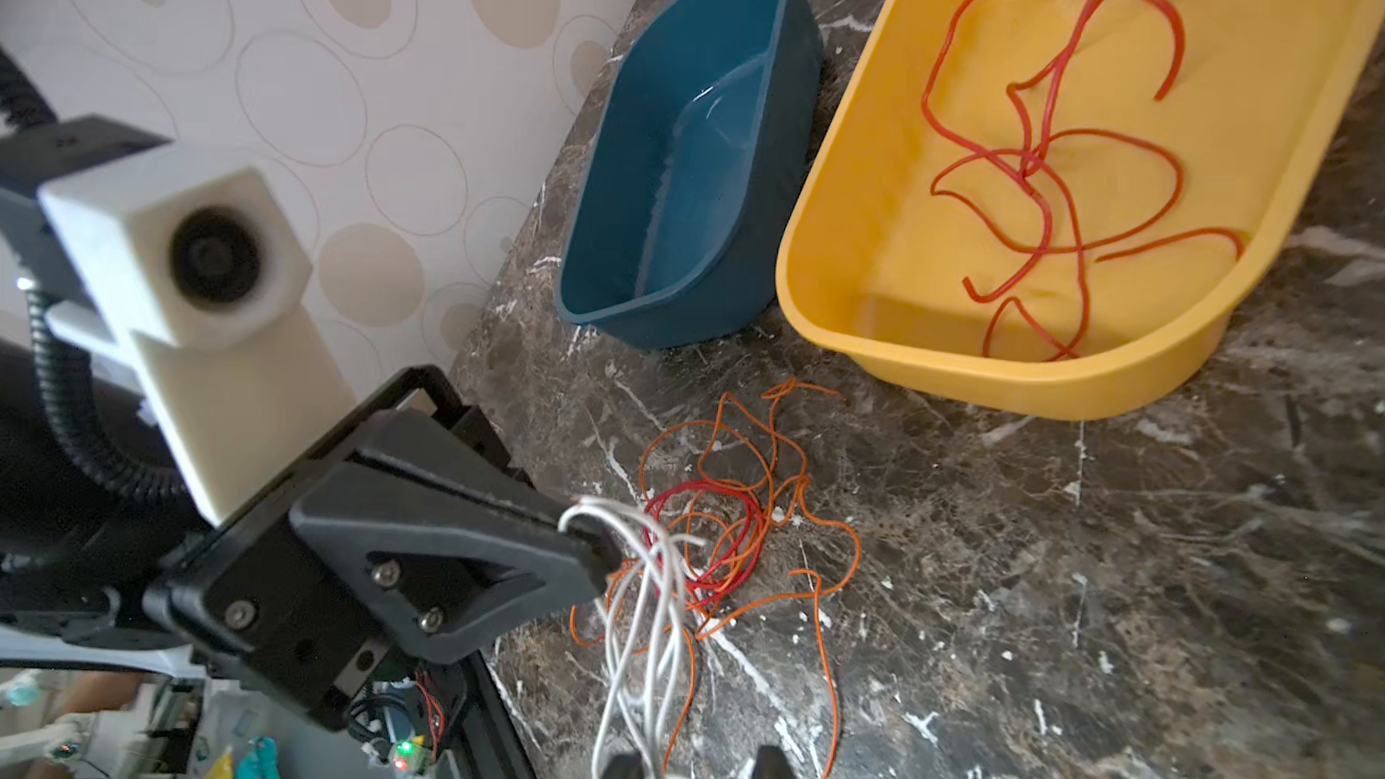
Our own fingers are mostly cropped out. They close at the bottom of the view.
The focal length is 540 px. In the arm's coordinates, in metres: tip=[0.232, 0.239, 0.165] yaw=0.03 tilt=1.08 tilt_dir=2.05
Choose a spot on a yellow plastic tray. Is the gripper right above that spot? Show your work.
Yellow plastic tray: pixel (881, 245)
Where the gripper would land: (952, 758)
Error right in the image: about 0.016 m (as if seen from straight overhead; perspective puts the point's pixel left of the landing spot)
Error up in the image: about 0.222 m
Image right, in the arm's axes = (cos(yaw), sin(yaw)) = (cos(0.03), sin(0.03)) = (1.000, 0.030)
Image up, in the arm's axes = (-sin(yaw), cos(yaw)) = (-0.030, 1.000)
Move = error right * image right + error up * image up = 0.016 * (1.000, 0.030) + 0.222 * (-0.030, 1.000) = (0.009, 0.222) m
Goal = tip + move = (0.232, 0.239) + (0.009, 0.222) = (0.241, 0.461) m
Length of the move = sqrt(0.009^2 + 0.222^2) = 0.222 m
Lined up (within 0.02 m)? 0.222 >= 0.02, so no
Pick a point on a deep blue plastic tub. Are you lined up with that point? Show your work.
Deep blue plastic tub: pixel (694, 179)
Where the gripper would land: (952, 758)
Error right in the image: about -0.111 m
Error up in the image: about 0.378 m
Image right, in the arm's axes = (cos(yaw), sin(yaw)) = (cos(0.03), sin(0.03)) = (1.000, 0.030)
Image up, in the arm's axes = (-sin(yaw), cos(yaw)) = (-0.030, 1.000)
Move = error right * image right + error up * image up = -0.111 * (1.000, 0.030) + 0.378 * (-0.030, 1.000) = (-0.122, 0.375) m
Goal = tip + move = (0.232, 0.239) + (-0.122, 0.375) = (0.110, 0.614) m
Length of the move = sqrt((-0.122)^2 + 0.375^2) = 0.394 m
Lined up (within 0.02 m)? 0.394 >= 0.02, so no
